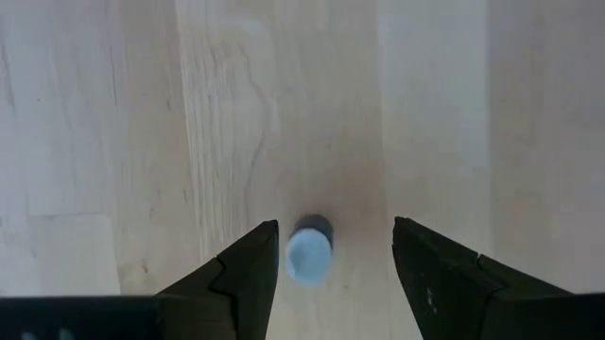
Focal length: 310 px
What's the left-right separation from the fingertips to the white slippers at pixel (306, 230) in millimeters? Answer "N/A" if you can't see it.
N/A
